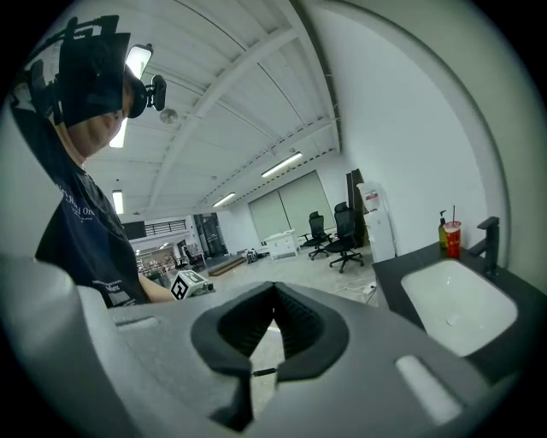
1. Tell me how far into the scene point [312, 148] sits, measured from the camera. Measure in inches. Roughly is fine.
129 inches
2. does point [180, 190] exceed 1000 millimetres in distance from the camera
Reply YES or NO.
YES
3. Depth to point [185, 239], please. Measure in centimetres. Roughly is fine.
415 centimetres
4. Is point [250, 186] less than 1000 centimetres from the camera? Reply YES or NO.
YES
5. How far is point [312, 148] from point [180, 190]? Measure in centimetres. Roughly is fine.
380 centimetres
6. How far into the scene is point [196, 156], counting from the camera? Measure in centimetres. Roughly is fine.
212 centimetres
